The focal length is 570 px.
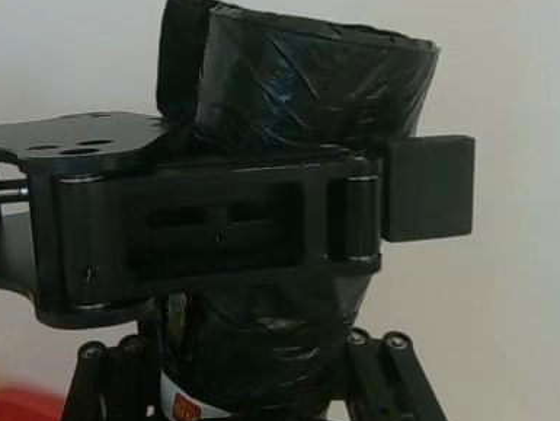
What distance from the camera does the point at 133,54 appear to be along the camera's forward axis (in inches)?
9.95

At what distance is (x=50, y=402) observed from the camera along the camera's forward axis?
12.71 inches

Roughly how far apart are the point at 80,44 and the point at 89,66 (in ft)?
0.04

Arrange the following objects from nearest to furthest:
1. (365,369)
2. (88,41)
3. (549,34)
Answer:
(365,369)
(549,34)
(88,41)

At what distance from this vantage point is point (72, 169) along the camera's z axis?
8.5 cm

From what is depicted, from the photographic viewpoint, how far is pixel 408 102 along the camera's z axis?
0.11 m

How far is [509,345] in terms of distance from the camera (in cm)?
27.7

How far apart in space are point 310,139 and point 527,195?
0.578ft

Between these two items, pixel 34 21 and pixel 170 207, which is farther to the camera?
pixel 34 21

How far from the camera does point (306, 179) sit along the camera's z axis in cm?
9.6

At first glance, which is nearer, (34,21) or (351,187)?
(351,187)

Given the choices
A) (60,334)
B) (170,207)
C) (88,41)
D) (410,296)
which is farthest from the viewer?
(60,334)

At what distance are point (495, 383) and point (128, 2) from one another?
245mm

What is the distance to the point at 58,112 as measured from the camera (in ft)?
0.88

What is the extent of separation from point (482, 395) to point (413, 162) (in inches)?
8.59

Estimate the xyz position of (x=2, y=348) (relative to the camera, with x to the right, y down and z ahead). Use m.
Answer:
(-0.165, 0.083, 0.329)

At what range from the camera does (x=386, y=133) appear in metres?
0.11

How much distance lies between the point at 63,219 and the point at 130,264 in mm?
13

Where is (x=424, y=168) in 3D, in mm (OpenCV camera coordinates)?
(26, -8, 108)

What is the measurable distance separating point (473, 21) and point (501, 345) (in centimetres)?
14.7

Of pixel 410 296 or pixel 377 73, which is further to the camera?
pixel 410 296

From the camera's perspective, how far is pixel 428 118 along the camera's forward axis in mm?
244

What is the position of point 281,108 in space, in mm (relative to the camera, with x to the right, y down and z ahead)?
(0, -18, 100)
